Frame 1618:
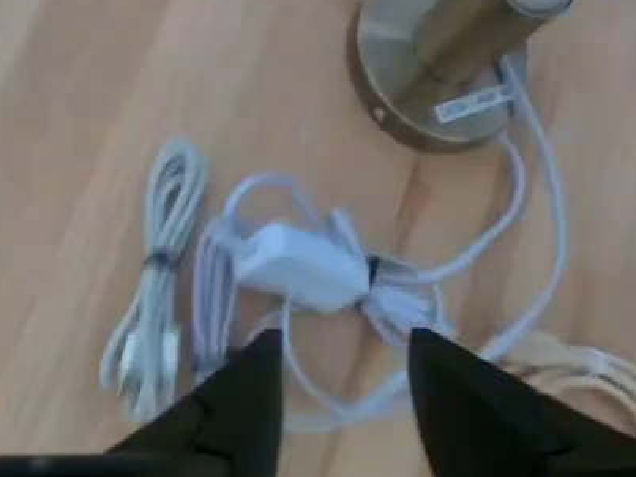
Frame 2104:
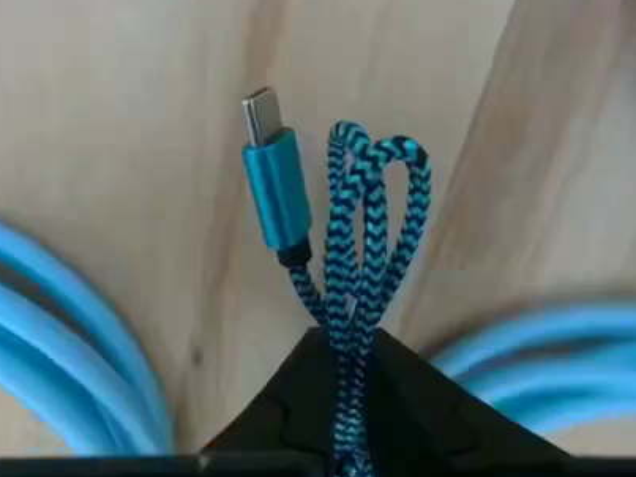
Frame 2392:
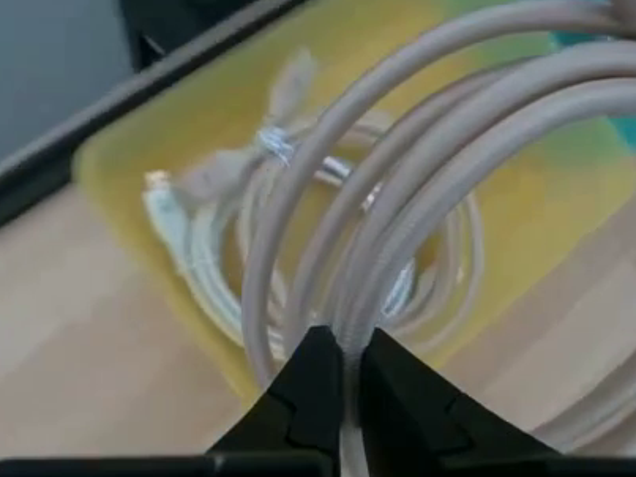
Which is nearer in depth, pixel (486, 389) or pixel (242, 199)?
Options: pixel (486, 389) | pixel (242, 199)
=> pixel (242, 199)
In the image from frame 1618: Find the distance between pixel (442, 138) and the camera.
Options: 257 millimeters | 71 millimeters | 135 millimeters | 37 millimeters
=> 257 millimeters
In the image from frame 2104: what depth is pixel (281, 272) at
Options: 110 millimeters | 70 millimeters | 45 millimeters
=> 110 millimeters
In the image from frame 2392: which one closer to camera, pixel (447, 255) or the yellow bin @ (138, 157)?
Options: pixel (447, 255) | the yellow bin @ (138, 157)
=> the yellow bin @ (138, 157)
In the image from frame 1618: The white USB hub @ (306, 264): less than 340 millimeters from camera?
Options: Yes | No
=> Yes
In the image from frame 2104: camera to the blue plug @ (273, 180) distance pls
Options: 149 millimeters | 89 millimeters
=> 89 millimeters
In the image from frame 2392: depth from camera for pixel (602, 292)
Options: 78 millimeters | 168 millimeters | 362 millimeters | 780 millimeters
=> 362 millimeters
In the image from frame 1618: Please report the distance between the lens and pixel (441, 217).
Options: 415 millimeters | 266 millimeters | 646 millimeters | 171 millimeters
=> 266 millimeters
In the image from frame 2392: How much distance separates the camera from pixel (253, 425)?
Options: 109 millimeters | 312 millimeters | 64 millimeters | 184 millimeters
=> 64 millimeters
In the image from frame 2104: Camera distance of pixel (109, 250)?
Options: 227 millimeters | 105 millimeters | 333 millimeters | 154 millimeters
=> 105 millimeters
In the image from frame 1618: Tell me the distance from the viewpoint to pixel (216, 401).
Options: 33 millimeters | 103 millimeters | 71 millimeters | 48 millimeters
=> 71 millimeters
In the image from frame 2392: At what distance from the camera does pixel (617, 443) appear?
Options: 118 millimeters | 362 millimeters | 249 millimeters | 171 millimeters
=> 118 millimeters
